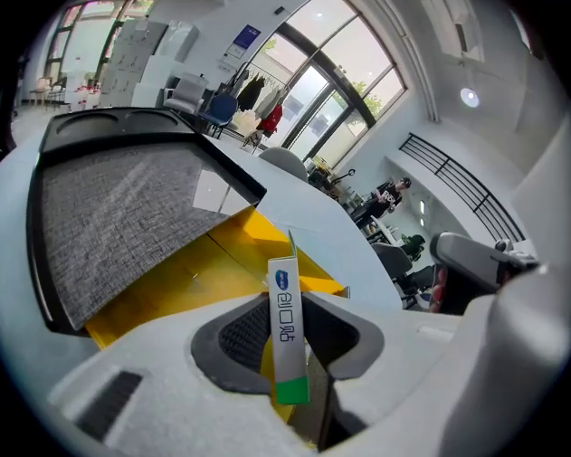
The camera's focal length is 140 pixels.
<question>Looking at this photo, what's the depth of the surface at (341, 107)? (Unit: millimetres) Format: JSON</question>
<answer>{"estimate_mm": 2737}</answer>
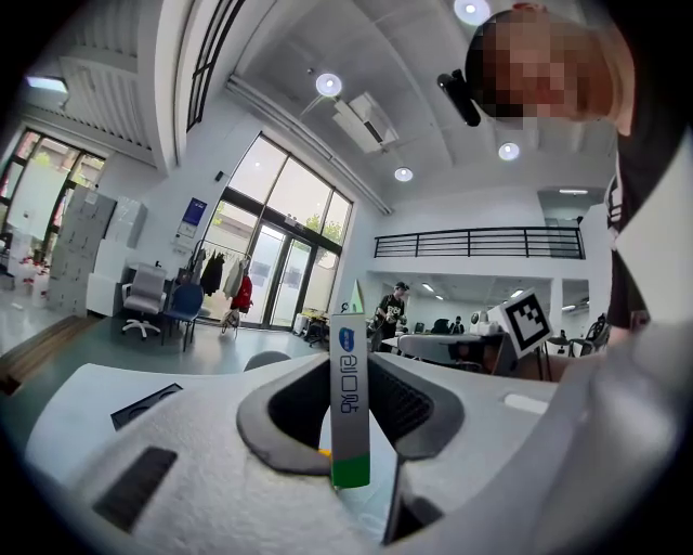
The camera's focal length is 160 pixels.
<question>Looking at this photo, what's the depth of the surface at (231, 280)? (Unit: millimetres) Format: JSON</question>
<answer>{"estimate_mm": 2552}</answer>
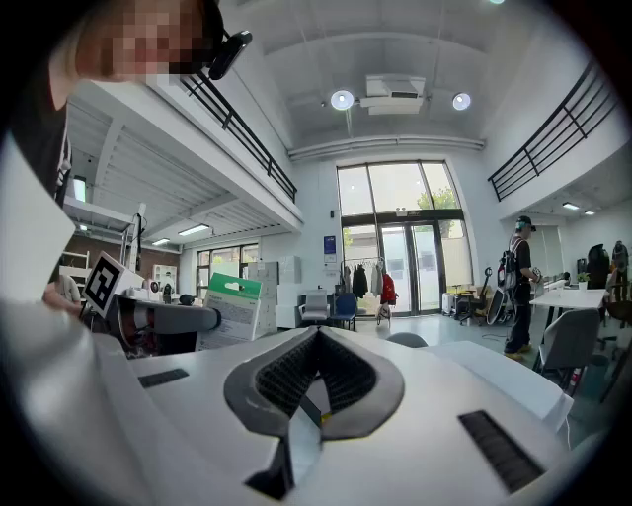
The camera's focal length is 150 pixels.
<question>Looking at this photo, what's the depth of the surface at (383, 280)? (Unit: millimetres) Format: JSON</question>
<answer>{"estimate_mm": 3150}</answer>
